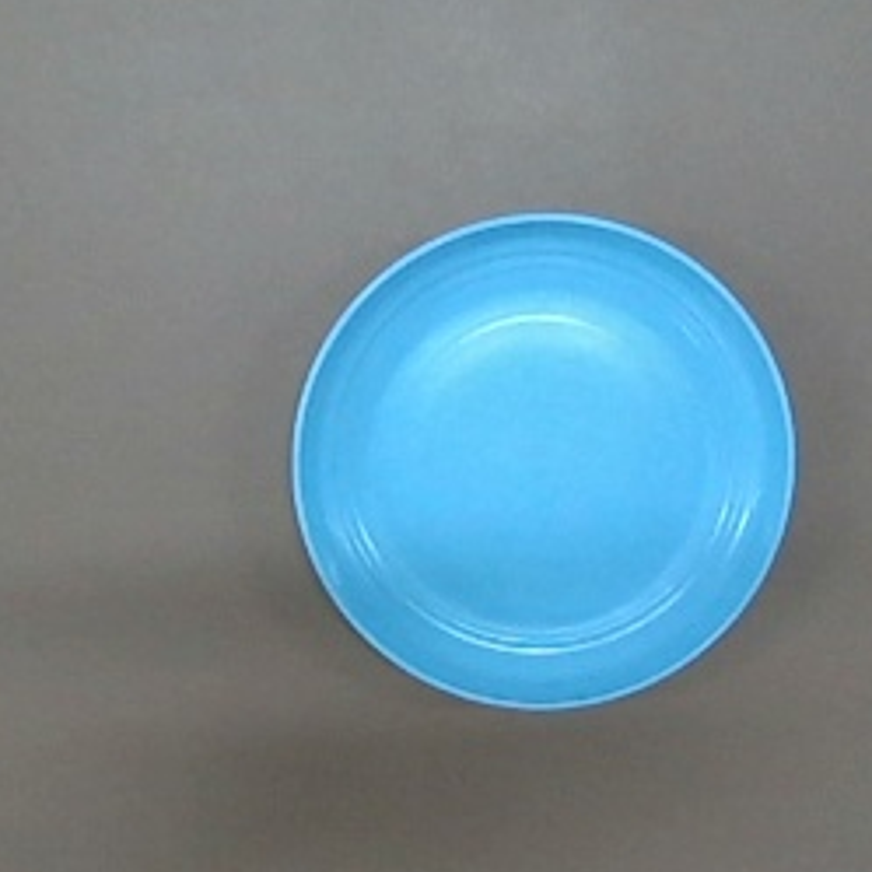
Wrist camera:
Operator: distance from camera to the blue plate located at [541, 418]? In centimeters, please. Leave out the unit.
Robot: 55.0
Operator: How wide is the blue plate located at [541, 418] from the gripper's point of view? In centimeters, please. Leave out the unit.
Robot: 19.6
